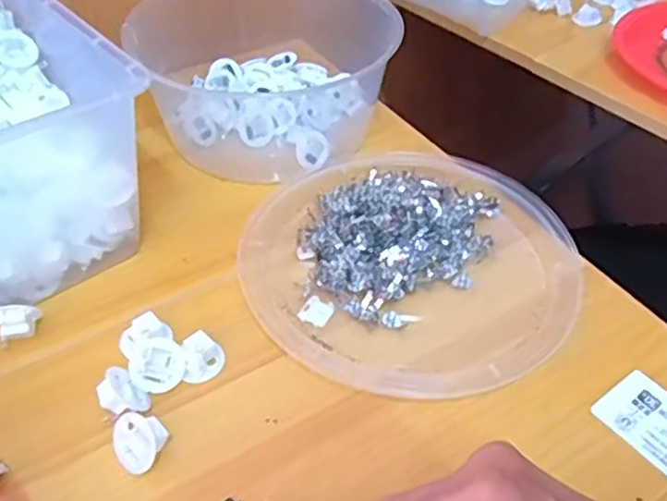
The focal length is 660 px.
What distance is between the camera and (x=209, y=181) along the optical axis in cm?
53.7

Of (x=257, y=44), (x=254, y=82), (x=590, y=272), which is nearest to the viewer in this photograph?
(x=590, y=272)

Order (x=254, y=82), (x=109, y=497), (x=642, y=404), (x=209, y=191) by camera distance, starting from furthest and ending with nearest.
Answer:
(x=254, y=82) → (x=209, y=191) → (x=642, y=404) → (x=109, y=497)

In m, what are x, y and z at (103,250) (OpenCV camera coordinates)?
(-0.160, 0.000, 0.458)

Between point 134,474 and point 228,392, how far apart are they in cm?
7.1

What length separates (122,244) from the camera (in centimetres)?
46.7

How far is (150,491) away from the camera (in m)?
0.35

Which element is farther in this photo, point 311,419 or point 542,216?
point 542,216

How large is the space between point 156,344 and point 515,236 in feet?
0.90

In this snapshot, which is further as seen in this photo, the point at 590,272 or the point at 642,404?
the point at 590,272

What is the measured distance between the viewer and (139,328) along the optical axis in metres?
0.42

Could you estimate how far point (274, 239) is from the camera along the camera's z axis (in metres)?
0.48

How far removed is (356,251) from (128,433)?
0.19m

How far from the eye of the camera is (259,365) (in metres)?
0.41

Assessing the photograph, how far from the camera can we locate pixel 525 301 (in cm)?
46.1

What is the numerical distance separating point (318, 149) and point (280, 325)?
0.19 meters

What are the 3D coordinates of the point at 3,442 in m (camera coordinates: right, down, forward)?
(-0.187, 0.108, 0.371)

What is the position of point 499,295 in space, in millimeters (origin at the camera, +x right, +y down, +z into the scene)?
(118, 32, 466)

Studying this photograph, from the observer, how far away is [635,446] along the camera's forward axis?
0.38 metres

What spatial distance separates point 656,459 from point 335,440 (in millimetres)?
182

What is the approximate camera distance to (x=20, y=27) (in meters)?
0.50

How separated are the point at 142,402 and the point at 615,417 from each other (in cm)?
28.1
